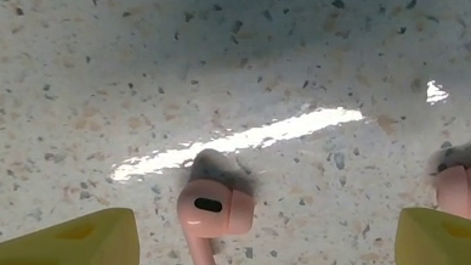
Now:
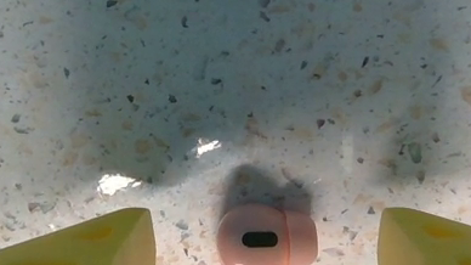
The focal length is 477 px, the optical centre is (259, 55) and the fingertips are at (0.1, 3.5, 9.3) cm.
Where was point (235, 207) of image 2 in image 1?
[196, 180]
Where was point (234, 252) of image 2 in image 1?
[188, 211]
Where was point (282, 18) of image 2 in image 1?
[246, 43]
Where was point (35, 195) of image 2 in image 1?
[51, 147]
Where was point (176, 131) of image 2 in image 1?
[160, 116]
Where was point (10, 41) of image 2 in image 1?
[52, 31]
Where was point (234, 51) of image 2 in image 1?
[210, 62]
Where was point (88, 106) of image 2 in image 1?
[99, 86]
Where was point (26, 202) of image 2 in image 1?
[43, 152]
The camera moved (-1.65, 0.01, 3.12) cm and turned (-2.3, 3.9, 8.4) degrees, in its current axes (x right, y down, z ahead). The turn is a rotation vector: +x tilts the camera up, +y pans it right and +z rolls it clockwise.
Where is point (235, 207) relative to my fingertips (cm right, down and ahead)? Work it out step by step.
Same point in image 1: (196, 180)
Lens distortion: small
Without the rotation = (196, 180) rotated by (2.3, -3.9, -8.4) degrees = (181, 171)
Shift in x = 181 - 235 = -54 px
Pixels from centre = 181 - 259 = -78 px
Depth = (focal length * move right - pixels from centre * move ahead) / shift = (477 * (-1.65) - (-78) * 3.12) / (-54) = (-787.05 - (-243.36)) / (-54) = -543.69 / (-54) = 10.1 cm
Right of the camera = (x - centre x) * depth / focal length = (235 - 259) * 10.1 / 477 = -0.5 cm
Down from the camera = (y - centre y) * depth / focal length = (207 - 55) * 10.1 / 477 = 3.2 cm
Offset = (right, down, depth) - fingertips = (-0.5, 3.2, 10.1) - (0.1, 3.5, 9.3) = (-0.6, -0.3, 0.8) cm
If I closed now, would that point be between the fingertips? maybe
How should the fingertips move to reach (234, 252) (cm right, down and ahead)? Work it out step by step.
Same point in image 1: (188, 211)
Lens distortion: small
Without the rotation = (188, 211) rotated by (2.3, -3.9, -8.4) degrees = (178, 203)
Shift in x = 178 - 234 = -56 px
Pixels from centre = 178 - 259 = -81 px
Depth = (focal length * move right - pixels from centre * move ahead) / shift = (477 * (-1.65) - (-81) * 3.12) / (-56) = (-787.05 - (-252.72)) / (-56) = -534.33 / (-56) = 9.5 cm
Right of the camera = (x - centre x) * depth / focal length = (234 - 259) * 9.5 / 477 = -0.5 cm
Down from the camera = (y - centre y) * depth / focal length = (252 - 55) * 9.5 / 477 = 3.9 cm
Offset = (right, down, depth) - fingertips = (-0.5, 3.9, 9.5) - (0.1, 3.5, 9.3) = (-0.6, 0.4, 0.2) cm
If I closed now, would that point be between the fingertips? yes
